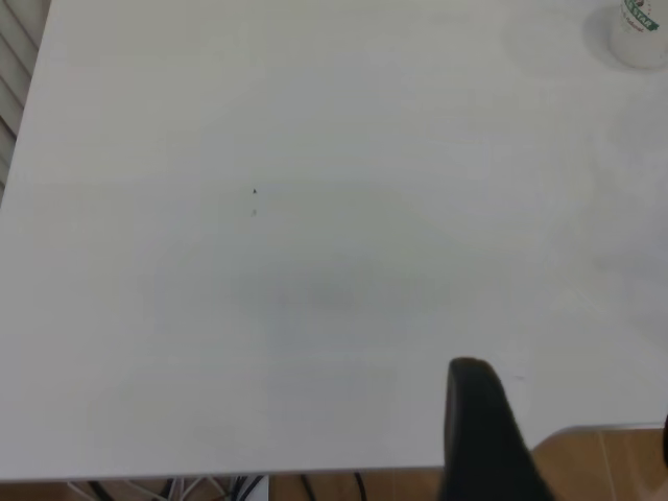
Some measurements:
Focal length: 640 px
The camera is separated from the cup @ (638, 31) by 578 mm.
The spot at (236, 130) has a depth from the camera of 591 mm.
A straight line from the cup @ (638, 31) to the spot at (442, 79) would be 176 mm long.
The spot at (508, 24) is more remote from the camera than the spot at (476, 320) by 136 mm.
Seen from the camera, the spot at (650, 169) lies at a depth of 562 mm.
